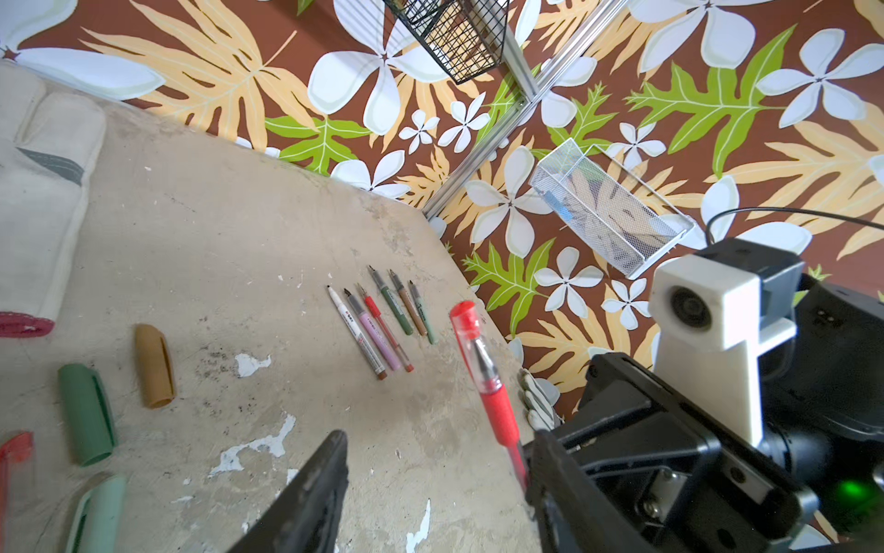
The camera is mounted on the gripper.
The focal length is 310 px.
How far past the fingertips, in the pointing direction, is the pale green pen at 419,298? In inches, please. 15.6
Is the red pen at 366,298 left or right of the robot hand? left
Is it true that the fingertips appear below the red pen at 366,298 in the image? Yes
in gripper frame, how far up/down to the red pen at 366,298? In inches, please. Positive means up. -5.4
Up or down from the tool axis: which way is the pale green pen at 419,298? down
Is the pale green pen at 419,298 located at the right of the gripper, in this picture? No
